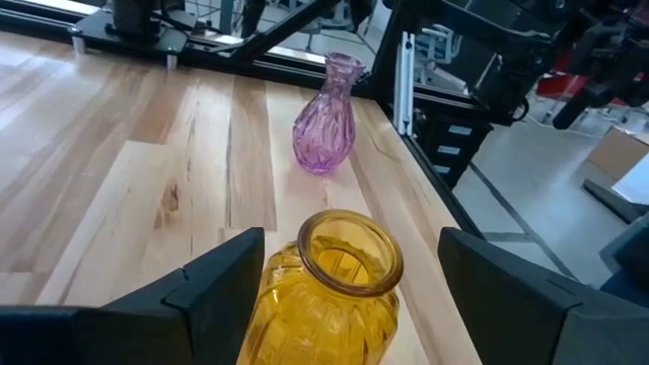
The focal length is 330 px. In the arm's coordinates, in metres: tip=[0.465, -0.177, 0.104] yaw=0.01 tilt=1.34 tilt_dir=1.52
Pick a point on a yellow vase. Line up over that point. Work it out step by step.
Yellow vase: pixel (322, 322)
Where the gripper would land: (343, 274)
Gap right in the image ~ -0.006 m
Gap up in the image ~ -0.016 m
Image right, in the arm's axes = (cos(yaw), sin(yaw)) = (cos(0.01), sin(0.01)) = (1.000, 0.010)
Image up, in the arm's axes = (-sin(yaw), cos(yaw)) = (-0.010, 1.000)
Move = gap right * image right + gap up * image up = -0.006 * (1.000, 0.010) + (-0.016) * (-0.010, 1.000) = (-0.006, -0.016) m
New position = tip + move = (0.465, -0.177) + (-0.006, -0.016) = (0.459, -0.193) m
Length of the move = sqrt((-0.006)**2 + (-0.016)**2) = 0.017 m
Lined up before the move (within 0.02 m)? 0.017 < 0.02, so yes
